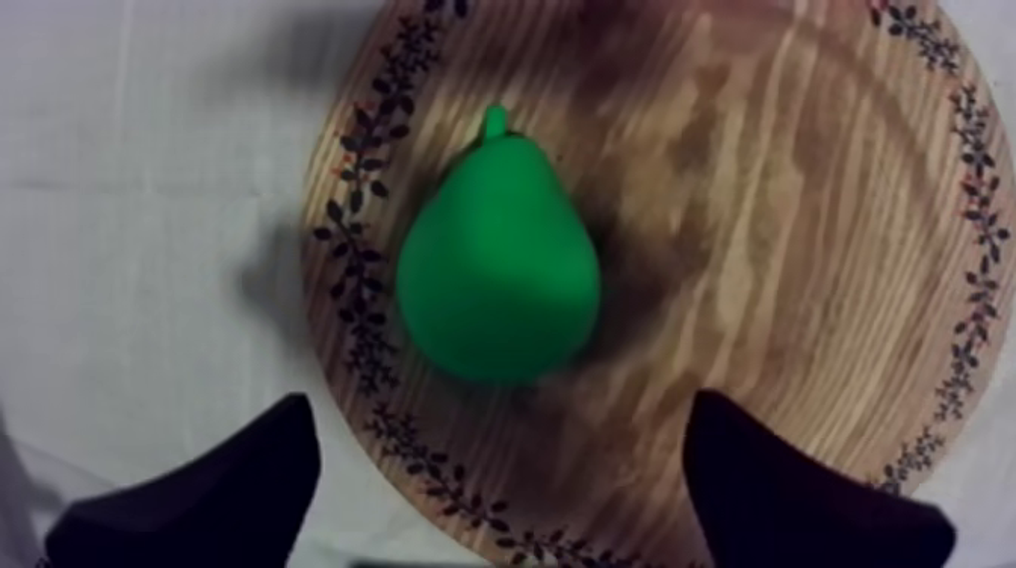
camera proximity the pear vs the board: the pear
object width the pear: 6.4 cm
